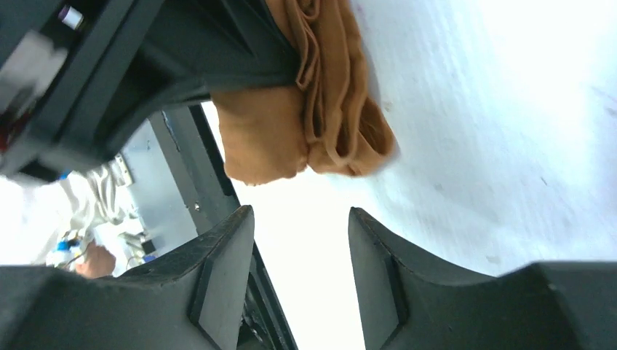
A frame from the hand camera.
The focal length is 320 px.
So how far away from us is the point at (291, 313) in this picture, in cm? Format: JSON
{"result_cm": 31.4}
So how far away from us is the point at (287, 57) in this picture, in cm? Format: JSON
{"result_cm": 15.2}
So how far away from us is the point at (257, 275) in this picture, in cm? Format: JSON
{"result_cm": 34.8}
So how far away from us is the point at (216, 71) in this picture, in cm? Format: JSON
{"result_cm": 11.7}
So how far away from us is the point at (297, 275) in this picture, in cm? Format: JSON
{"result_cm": 27.3}
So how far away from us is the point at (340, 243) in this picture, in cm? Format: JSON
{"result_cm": 21.2}
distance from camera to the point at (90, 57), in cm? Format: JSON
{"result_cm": 7.3}
